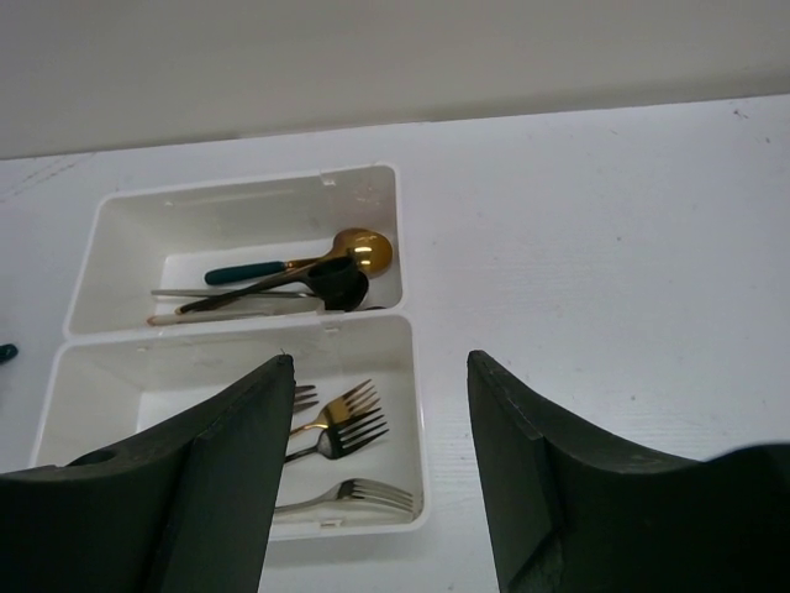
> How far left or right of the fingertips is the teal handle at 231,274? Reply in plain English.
Roughly 152 mm left for the teal handle at 231,274.
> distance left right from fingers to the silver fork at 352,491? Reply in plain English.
It comes to 29 mm left.
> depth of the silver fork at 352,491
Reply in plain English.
About 373 mm.
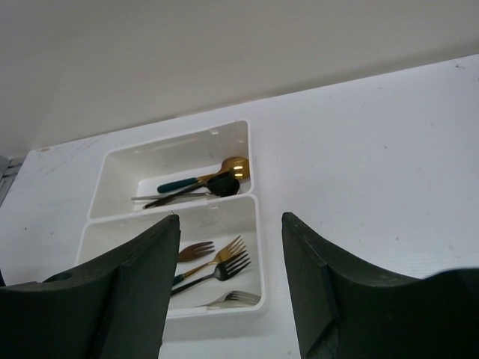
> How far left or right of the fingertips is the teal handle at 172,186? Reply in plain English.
Roughly 117 mm left for the teal handle at 172,186.
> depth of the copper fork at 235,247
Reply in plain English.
About 442 mm.
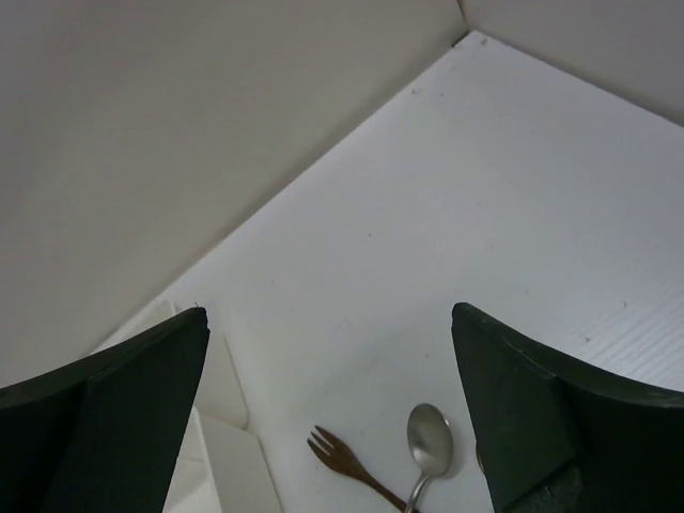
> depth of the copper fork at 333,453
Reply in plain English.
About 360 mm.
